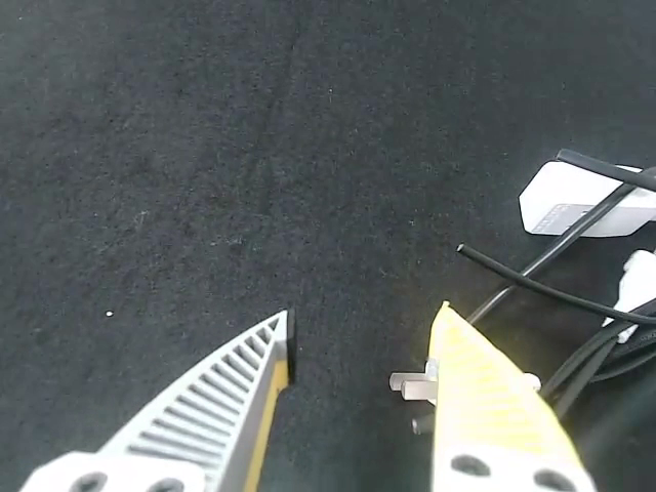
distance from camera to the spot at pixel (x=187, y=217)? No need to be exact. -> 21 cm
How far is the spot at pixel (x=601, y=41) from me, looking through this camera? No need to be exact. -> 27 cm
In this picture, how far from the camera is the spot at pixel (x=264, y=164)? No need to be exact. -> 22 cm
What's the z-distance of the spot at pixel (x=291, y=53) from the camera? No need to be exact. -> 26 cm
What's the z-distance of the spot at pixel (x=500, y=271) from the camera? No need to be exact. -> 19 cm
